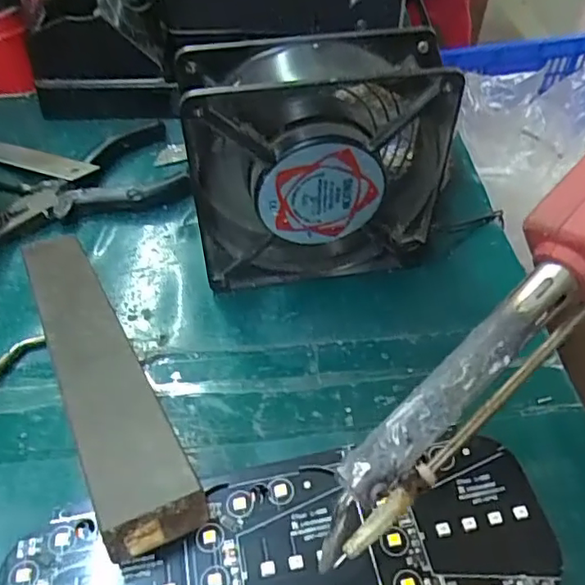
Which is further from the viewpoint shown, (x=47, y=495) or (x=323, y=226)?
(x=323, y=226)

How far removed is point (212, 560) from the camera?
175 mm

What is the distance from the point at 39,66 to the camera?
39.0cm

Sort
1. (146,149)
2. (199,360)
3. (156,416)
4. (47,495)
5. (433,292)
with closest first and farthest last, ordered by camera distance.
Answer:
(156,416) → (47,495) → (199,360) → (433,292) → (146,149)

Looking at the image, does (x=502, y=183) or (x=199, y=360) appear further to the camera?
(x=502, y=183)

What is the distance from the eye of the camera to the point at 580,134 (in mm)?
600

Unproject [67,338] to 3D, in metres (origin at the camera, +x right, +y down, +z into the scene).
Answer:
(-0.092, 0.019, 0.241)

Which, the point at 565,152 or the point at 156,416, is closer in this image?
the point at 156,416

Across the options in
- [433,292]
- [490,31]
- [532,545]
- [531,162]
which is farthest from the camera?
[490,31]

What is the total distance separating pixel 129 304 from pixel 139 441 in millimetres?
140

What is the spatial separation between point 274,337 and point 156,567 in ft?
0.479

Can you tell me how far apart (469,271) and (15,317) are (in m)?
0.250

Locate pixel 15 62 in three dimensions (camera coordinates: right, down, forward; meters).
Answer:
(-0.195, -0.161, 0.413)

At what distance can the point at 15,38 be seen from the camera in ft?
1.318

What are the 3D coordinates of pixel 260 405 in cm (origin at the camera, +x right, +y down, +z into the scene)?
(-1.5, 5.3, 27.7)

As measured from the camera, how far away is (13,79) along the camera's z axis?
16.62 inches

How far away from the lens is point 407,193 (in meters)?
0.320

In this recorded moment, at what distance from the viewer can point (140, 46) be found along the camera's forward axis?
0.390 metres

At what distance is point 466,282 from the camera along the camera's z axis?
1.093 ft

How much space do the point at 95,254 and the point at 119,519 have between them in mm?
203

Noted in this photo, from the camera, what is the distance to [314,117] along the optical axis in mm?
265

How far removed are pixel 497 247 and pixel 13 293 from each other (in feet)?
0.902

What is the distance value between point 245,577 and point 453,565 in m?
0.062
